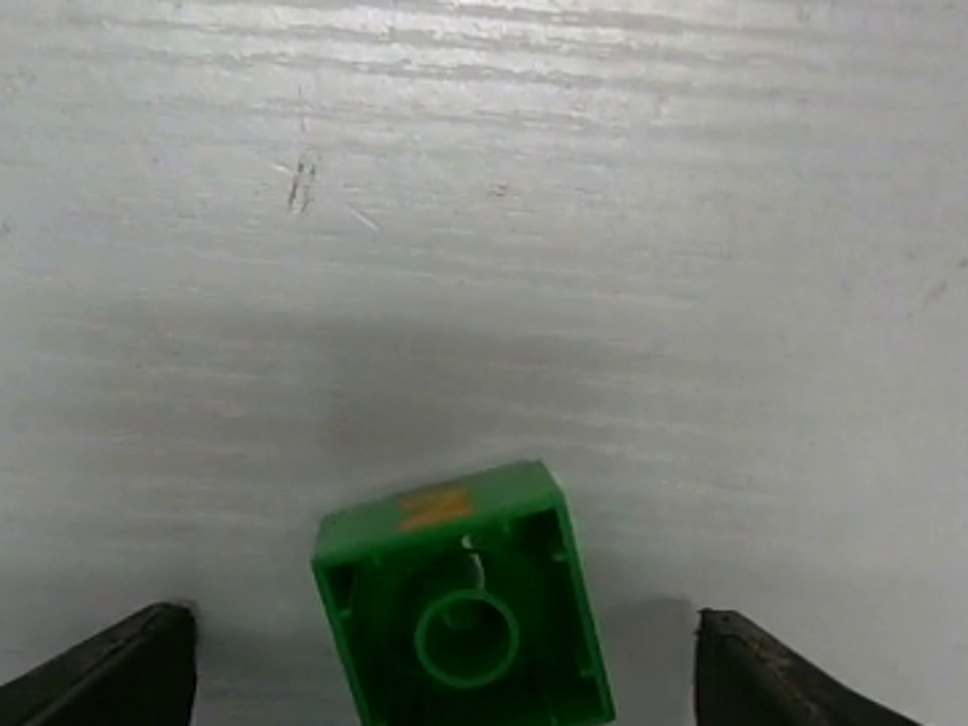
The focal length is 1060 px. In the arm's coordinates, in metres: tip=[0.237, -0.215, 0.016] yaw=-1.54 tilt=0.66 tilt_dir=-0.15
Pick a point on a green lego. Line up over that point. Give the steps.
Green lego: at (453, 590)
Spot straight below the gripper: (439, 631)
Error right in the image: about 0.000 m
Error up in the image: about 0.011 m
Image right, in the arm's axes = (cos(yaw), sin(yaw)) = (cos(-1.54), sin(-1.54)) = (0.031, -1.000)
Image up, in the arm's axes = (-sin(yaw), cos(yaw)) = (1.000, 0.031)
Move = error right * image right + error up * image up = 0.000 * (0.031, -1.000) + 0.011 * (1.000, 0.031) = (0.011, 0.000) m
New position = tip + move = (0.237, -0.215) + (0.011, 0.000) = (0.248, -0.215) m
Distance to move = sqrt(0.011^2 + 0.000^2) = 0.011 m
Already lined up (within 0.02 m)? 0.011 < 0.02, so yes
